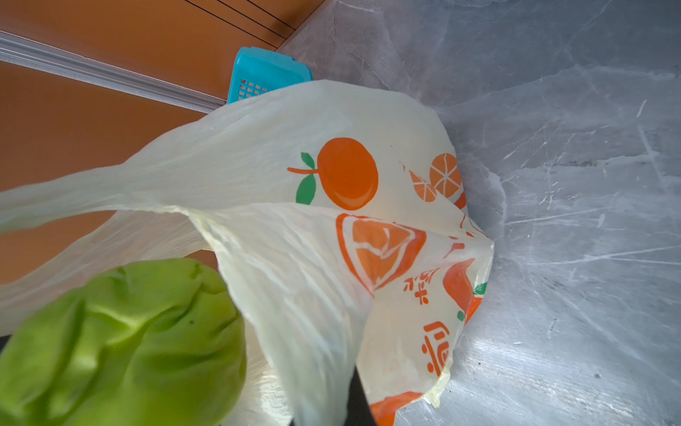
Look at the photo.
depth reading for pixel (264,78) - 19 inches
depth reading for the plastic bag at (295,176) - 5 inches
depth reading for pixel (471,129) - 11 inches
depth reading for pixel (503,227) - 10 inches
depth reading for pixel (93,155) - 23 inches
